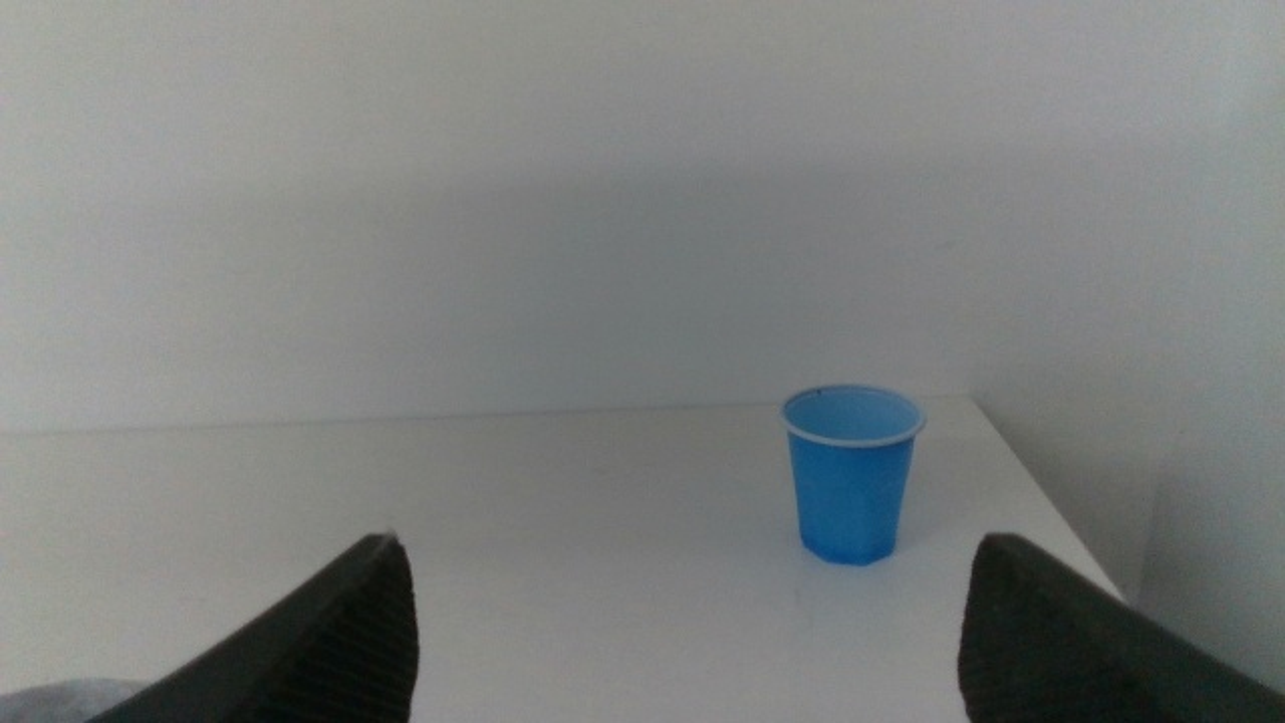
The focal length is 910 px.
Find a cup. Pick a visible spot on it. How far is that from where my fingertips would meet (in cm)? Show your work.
Where the fingertips would meet: pixel (685, 611), depth: about 11.9 cm
Cup: pixel (854, 422), depth: about 47.8 cm
Forward = object depth - fingertip depth = 47.8 - 11.9 = 35.9 cm
Right of the fingertips: about 11.1 cm
Down from the fingertips: about -0.2 cm
Straight-line distance = sqrt(forward^2 + right^2 + down^2) = sqrt(35.9^2 + 11.1^2 + (-0.2)^2) = 37.6 cm
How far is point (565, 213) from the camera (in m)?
0.61
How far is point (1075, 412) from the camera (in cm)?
65.7
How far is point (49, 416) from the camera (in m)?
0.68
